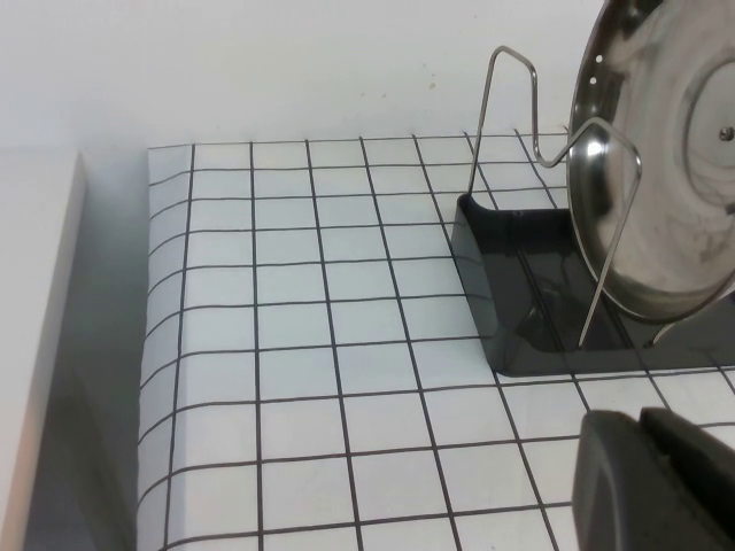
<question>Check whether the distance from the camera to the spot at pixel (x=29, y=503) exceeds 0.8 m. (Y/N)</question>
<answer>N</answer>
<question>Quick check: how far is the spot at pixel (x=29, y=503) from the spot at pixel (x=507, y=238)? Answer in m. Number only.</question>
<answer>0.356</answer>
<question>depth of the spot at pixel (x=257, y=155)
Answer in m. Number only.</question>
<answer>0.591</answer>
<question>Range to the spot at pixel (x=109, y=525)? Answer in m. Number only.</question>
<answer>0.842</answer>
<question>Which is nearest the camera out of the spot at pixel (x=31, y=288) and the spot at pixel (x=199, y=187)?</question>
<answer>spot at pixel (x=31, y=288)</answer>
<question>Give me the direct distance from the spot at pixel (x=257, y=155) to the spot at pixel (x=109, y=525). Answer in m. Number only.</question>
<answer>0.519</answer>
